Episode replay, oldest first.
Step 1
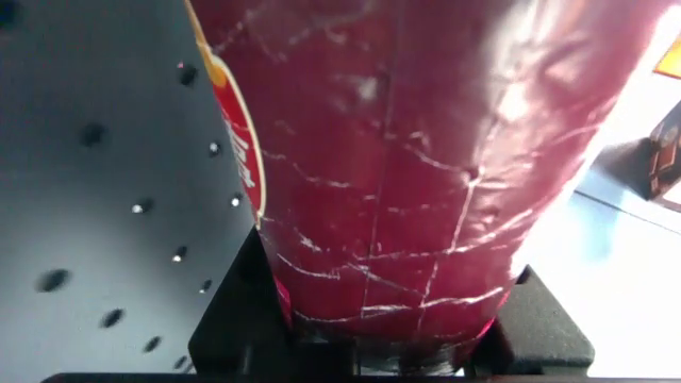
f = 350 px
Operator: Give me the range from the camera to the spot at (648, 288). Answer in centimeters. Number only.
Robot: 22.3
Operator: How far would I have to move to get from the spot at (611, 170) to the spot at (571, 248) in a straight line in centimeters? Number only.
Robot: 10.2
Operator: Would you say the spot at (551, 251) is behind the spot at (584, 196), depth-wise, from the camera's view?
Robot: No
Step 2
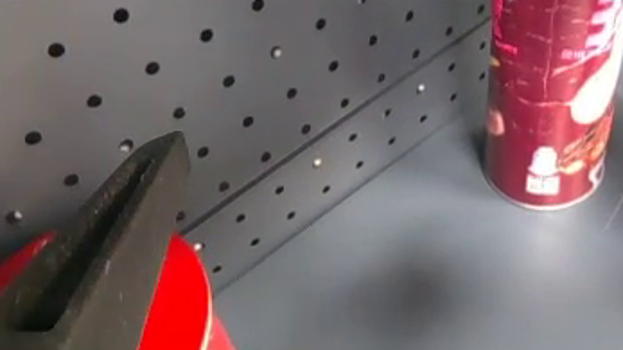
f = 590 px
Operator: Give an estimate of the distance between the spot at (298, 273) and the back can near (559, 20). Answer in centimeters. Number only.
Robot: 16.6
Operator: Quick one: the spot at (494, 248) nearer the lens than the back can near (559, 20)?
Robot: No
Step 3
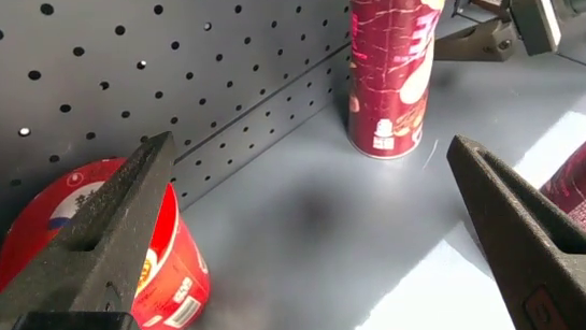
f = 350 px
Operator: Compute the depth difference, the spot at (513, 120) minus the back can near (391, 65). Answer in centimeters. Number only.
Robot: 9.9
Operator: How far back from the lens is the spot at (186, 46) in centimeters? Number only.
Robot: 21.3
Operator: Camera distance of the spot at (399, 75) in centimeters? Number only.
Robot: 23.2
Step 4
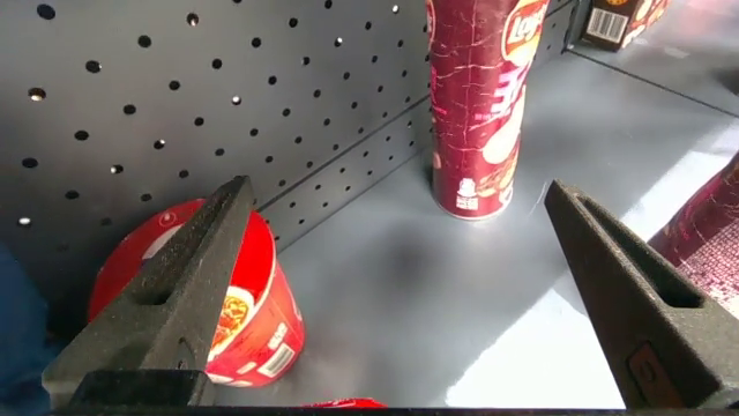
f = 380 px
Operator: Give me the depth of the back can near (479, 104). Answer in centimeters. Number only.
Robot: 20.5
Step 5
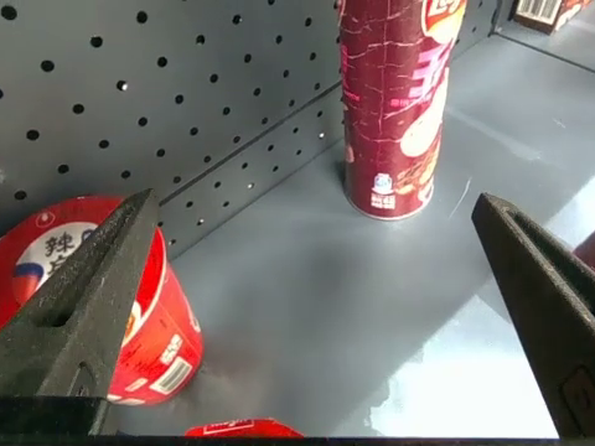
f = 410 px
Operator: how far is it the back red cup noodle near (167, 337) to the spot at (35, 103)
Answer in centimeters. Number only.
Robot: 12.1
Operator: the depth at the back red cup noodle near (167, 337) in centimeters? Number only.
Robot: 19.1
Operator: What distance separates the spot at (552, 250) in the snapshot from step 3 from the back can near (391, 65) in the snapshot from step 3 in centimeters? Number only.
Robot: 16.7
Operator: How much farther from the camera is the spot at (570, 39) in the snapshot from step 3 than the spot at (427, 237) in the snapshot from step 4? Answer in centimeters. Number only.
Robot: 9.7
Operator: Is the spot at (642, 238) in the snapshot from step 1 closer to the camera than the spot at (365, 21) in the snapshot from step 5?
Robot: No
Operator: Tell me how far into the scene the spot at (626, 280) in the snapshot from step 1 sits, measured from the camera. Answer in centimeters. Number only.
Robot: 22.6
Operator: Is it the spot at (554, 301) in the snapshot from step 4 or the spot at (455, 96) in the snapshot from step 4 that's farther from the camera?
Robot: spot at (554, 301) in the snapshot from step 4
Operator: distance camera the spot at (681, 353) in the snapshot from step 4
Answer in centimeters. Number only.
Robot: 7.1
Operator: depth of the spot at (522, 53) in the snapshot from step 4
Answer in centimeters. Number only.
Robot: 18.6
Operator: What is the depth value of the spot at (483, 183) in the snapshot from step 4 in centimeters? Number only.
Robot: 26.0
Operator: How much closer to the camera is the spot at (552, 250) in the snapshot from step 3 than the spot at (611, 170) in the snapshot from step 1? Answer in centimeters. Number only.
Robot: 20.9
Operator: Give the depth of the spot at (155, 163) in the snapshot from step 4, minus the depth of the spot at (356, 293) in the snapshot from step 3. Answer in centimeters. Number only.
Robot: -3.8
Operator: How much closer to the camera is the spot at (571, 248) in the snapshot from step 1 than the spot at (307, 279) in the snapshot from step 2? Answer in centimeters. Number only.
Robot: 5.4
